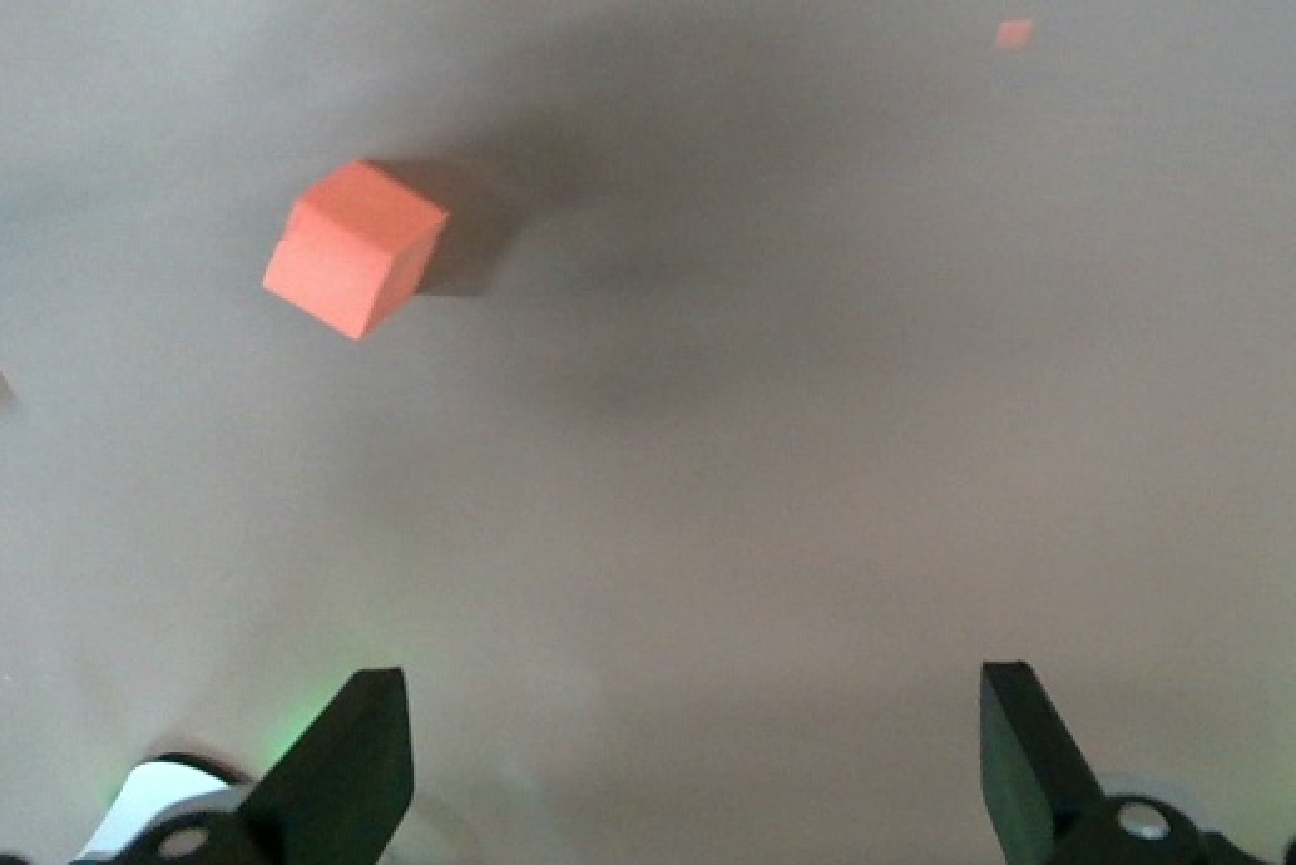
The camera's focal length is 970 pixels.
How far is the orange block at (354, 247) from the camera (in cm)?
52.8
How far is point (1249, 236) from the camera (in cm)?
46.6
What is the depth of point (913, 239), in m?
0.502
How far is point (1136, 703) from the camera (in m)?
0.610
